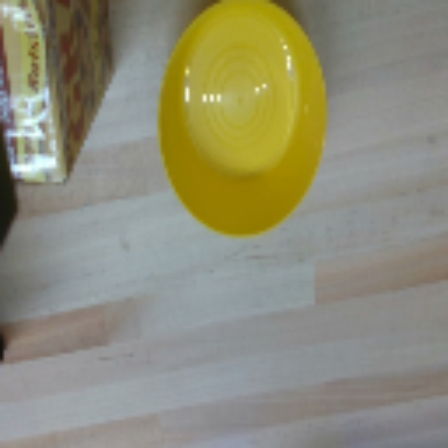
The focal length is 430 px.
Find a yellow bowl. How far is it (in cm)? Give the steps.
Pixel: (243, 110)
Opposite edges: (159, 119), (323, 119)
Apparent size = 323 - 159 = 164 px
True size ~ 12.9 cm
Distance = focal length * true size / apparent size = 430 * 12.9 / 164 = 33.8 cm
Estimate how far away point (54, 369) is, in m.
0.442
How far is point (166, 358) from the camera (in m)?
0.437
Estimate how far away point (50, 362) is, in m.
0.440
